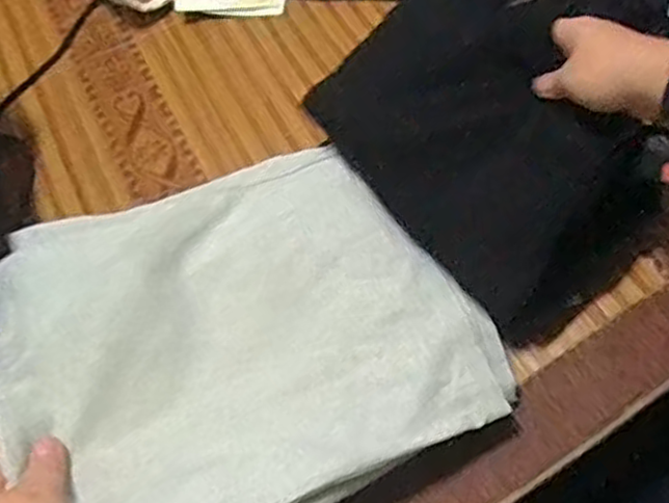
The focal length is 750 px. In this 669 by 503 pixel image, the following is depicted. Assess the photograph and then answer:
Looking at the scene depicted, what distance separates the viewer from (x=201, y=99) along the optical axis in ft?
2.478

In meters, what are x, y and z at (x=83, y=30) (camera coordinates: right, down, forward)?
(-0.254, -0.233, 0.835)

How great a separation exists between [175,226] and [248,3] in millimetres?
300

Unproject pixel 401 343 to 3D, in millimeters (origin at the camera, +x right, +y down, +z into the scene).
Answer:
(50, 65, 540)

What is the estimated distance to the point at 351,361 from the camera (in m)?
0.544

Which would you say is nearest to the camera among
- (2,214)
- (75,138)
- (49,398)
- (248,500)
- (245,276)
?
(248,500)

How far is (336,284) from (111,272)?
0.164m

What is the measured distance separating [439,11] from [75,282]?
341mm

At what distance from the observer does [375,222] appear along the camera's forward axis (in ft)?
1.952

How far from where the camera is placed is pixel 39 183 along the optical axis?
0.732 metres

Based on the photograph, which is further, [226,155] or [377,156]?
[226,155]

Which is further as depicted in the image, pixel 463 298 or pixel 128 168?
pixel 128 168

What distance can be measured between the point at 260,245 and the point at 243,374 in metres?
0.108

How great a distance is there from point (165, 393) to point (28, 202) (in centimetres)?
26.6

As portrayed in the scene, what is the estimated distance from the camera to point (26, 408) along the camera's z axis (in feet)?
1.760

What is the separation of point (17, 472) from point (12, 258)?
0.181 m

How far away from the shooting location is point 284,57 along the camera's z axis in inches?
30.11

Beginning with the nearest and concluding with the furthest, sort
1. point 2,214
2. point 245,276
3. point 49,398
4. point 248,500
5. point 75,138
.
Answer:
point 248,500 → point 49,398 → point 245,276 → point 2,214 → point 75,138

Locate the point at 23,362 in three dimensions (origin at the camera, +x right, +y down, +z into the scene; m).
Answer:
(-0.201, 0.072, 0.556)

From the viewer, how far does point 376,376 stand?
53.0 cm

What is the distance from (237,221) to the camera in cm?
62.5

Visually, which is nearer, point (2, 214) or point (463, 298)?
point (463, 298)

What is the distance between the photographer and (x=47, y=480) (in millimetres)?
487
